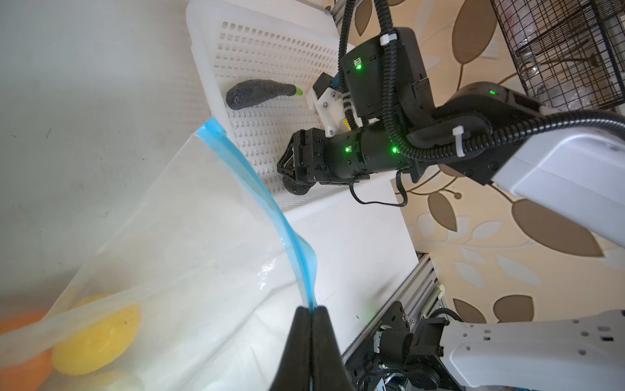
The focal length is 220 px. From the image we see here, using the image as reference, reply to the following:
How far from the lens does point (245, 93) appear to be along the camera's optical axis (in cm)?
33.6

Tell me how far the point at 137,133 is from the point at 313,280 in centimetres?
29.8

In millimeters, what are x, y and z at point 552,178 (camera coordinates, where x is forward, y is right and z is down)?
(154, 170, -12)

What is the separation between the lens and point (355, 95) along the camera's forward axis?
221mm

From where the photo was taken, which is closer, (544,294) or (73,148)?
(73,148)

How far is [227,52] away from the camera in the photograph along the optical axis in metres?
0.314

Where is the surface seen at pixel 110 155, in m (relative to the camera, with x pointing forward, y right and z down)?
(0.250, -0.232, -0.044)

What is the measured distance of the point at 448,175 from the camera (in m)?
0.567

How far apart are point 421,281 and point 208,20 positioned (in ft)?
2.200

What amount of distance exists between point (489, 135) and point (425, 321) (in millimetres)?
324

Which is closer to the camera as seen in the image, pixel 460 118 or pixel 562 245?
pixel 460 118

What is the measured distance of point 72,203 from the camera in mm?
222

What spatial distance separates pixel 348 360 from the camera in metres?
0.377

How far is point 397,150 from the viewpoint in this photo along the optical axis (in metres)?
0.217

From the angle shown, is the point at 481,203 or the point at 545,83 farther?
the point at 481,203

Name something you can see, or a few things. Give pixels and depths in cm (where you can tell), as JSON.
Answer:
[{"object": "lemon", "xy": [98, 334], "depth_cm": 17.5}, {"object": "zipper", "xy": [257, 183]}]

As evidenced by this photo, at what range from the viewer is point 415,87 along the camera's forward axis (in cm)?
19.1

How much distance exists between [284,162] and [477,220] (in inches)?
20.11
